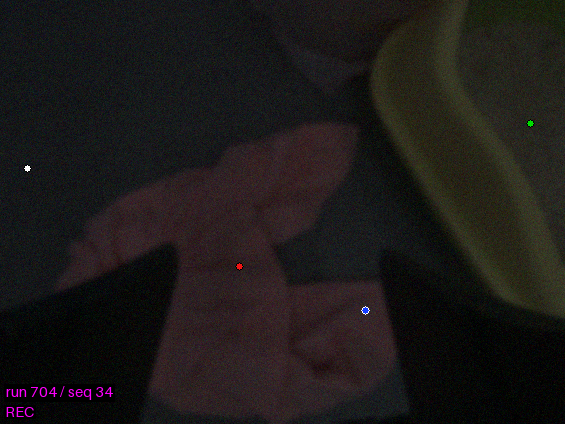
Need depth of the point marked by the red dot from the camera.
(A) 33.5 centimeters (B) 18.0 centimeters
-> A
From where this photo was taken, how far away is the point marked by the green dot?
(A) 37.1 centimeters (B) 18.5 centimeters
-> A
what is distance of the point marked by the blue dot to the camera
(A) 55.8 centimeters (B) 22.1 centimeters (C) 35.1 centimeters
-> C
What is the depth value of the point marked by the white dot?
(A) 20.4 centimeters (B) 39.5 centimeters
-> B
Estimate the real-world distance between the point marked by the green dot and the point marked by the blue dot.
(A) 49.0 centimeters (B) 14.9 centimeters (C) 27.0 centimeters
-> C
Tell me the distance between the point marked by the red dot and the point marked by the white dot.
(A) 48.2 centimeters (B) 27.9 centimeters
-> B
